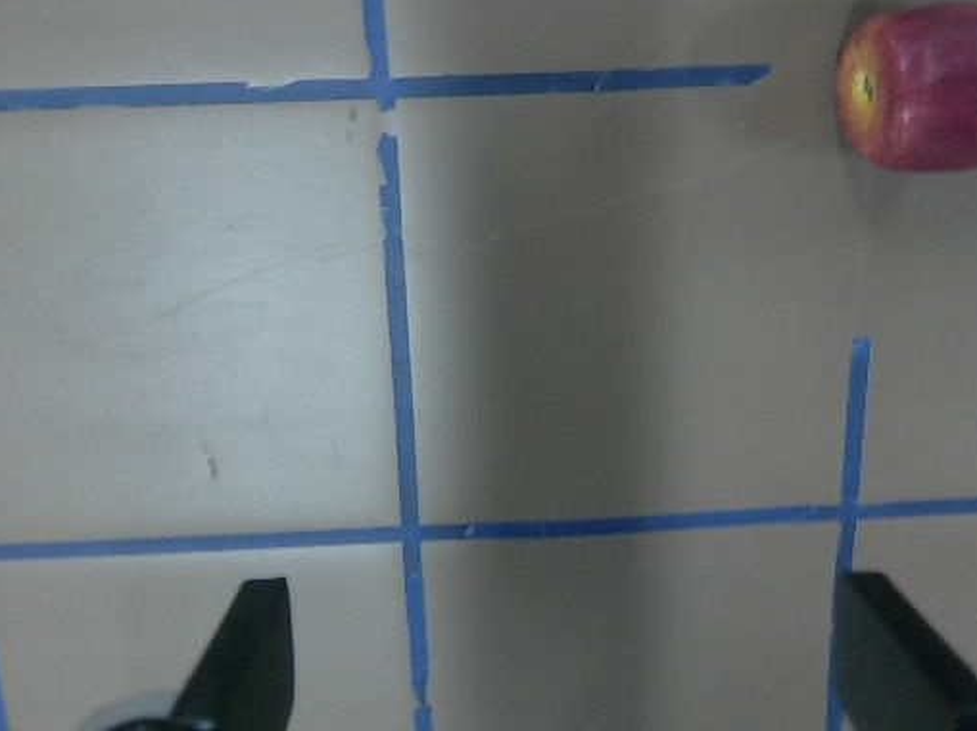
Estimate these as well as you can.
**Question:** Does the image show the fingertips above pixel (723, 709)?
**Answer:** yes

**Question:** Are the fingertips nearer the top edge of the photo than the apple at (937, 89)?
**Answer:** no

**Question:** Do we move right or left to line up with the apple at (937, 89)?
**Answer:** right

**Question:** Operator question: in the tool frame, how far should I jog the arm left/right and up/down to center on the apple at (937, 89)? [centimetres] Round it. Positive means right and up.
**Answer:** (17, 11)

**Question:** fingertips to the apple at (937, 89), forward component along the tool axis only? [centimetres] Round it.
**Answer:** 22

